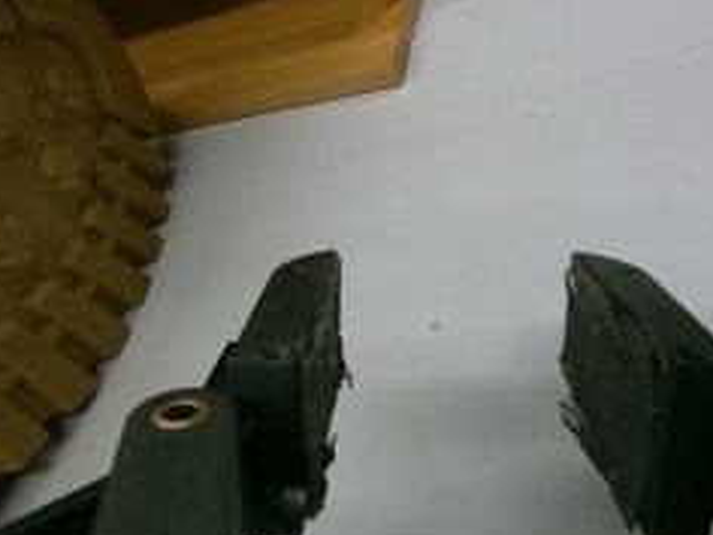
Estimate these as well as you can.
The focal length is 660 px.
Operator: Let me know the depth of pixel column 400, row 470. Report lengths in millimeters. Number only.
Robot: 132
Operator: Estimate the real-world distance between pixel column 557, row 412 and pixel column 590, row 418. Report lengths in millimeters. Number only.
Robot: 40
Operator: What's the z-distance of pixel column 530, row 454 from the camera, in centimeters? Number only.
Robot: 12.3
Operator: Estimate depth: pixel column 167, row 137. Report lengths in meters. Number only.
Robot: 0.253
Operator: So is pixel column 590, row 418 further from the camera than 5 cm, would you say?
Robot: Yes
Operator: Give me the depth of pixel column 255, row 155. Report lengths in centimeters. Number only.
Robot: 22.3
